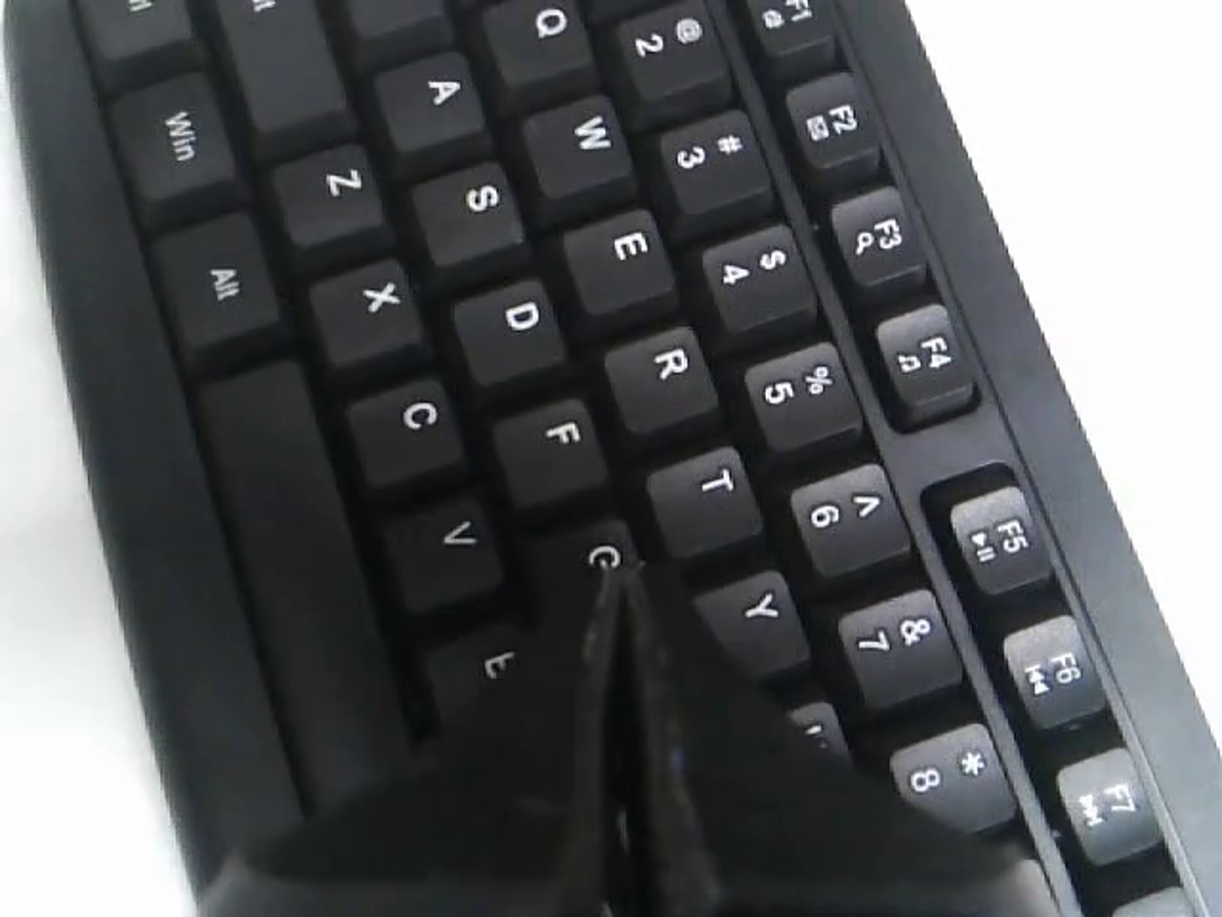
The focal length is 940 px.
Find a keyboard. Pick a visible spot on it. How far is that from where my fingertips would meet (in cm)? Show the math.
Where the fingertips would meet: pixel (621, 685), depth ≈ 12.0 cm
Keyboard: pixel (464, 306), depth ≈ 14.3 cm
Ahead = object depth − fingertip depth = 14.3 − 12.0 = 2.3 cm
Right of the fingertips ≈ -2.3 cm
Down from the fingertips ≈ -5.1 cm
Total distance = √(ahead² + right² + down²) = √(2.3² + (-2.3)² + (-5.1)²) = 6.0 cm
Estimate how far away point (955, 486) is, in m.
0.14
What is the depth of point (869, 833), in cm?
5.9
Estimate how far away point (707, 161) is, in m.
0.15
